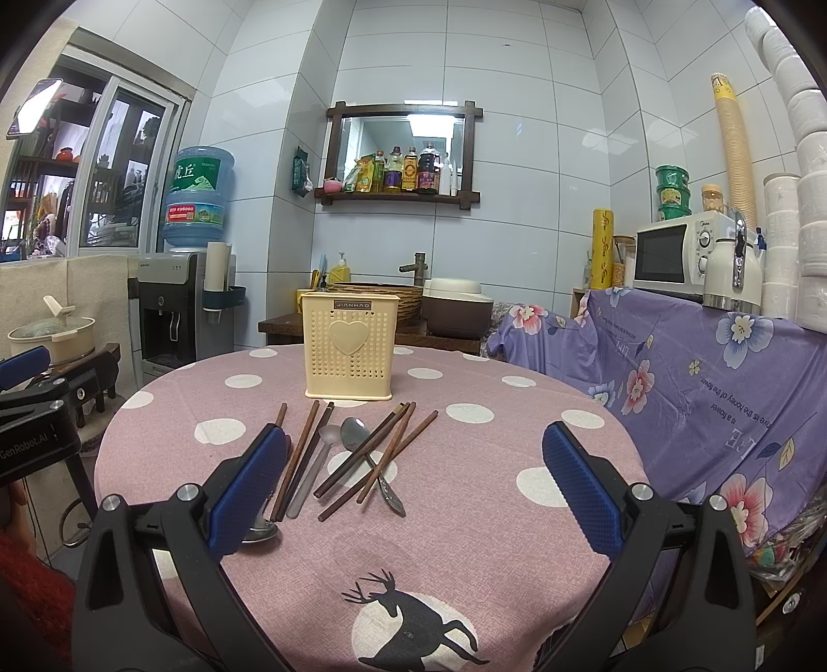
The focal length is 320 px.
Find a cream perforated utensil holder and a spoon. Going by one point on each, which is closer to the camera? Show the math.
Cream perforated utensil holder: pixel (349, 330), depth ≈ 44.2 cm
Spoon: pixel (354, 432), depth ≈ 33.6 cm
Comparison: 33.6 < 44.2
Closer to the camera: spoon
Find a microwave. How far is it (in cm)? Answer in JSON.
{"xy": [673, 248], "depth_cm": 72.3}
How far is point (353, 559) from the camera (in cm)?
17.3
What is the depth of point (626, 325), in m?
0.87
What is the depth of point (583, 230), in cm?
132.2
